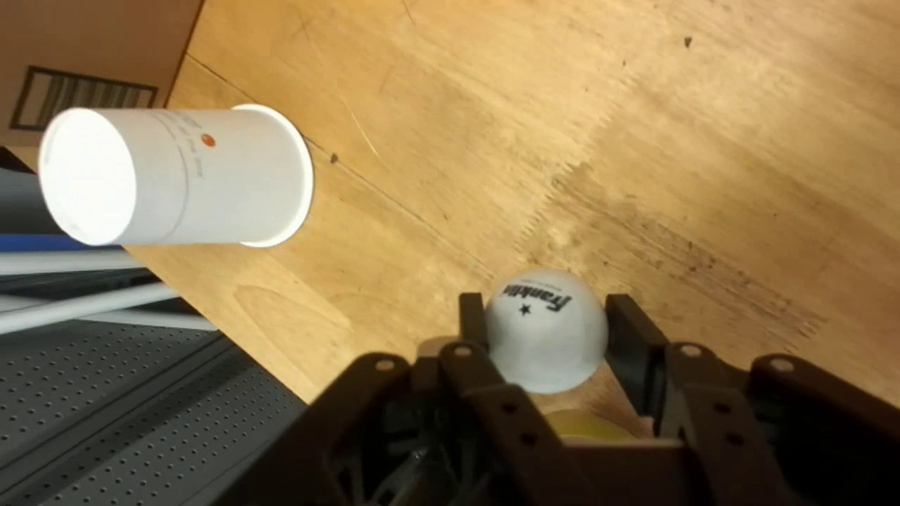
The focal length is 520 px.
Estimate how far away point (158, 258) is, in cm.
36.5
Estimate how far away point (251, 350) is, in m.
0.349
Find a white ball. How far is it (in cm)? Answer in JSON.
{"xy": [548, 327], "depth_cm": 15.1}
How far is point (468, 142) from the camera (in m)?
0.275
